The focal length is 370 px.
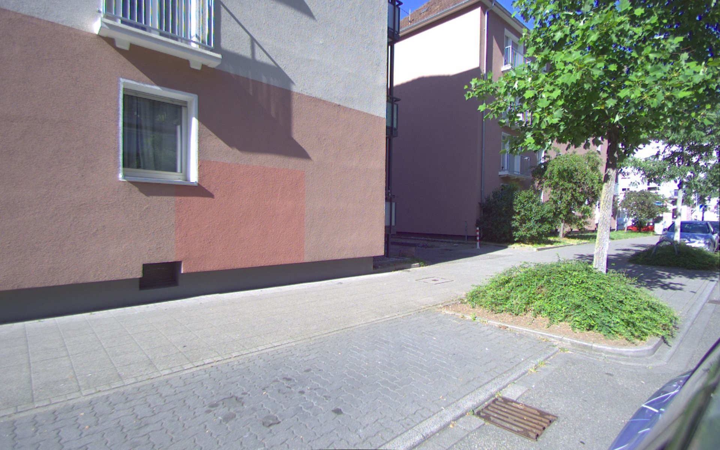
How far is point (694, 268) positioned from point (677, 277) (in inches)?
102

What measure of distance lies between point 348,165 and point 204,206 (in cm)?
333

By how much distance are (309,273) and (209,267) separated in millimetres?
2249

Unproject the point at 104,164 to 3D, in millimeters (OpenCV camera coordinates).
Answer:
(-3517, -754, 5226)

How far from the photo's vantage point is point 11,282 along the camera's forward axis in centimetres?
459

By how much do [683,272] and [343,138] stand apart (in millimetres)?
10226

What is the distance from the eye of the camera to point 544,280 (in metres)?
6.08

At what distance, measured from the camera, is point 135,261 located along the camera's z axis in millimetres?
5496

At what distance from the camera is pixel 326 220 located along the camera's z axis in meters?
7.91

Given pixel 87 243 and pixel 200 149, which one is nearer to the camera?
pixel 87 243

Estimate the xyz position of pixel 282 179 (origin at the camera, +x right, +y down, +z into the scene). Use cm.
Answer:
(-139, -77, 719)

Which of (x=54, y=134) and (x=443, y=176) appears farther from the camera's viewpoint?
(x=443, y=176)

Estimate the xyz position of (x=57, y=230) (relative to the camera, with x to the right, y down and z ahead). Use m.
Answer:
(-3.90, 0.13, 4.88)

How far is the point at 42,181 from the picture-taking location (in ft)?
15.7

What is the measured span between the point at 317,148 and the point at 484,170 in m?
13.8

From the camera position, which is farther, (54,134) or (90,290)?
(90,290)

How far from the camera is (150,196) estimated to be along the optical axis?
5.62 metres

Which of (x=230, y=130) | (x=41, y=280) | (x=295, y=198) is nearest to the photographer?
(x=41, y=280)

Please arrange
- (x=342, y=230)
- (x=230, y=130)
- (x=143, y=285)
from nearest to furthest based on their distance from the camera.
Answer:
(x=143, y=285)
(x=230, y=130)
(x=342, y=230)

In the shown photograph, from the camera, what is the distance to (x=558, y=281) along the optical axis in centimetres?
588

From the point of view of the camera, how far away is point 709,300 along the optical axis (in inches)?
284

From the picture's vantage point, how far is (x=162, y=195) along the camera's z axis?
18.8ft

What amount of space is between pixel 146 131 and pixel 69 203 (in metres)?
1.69
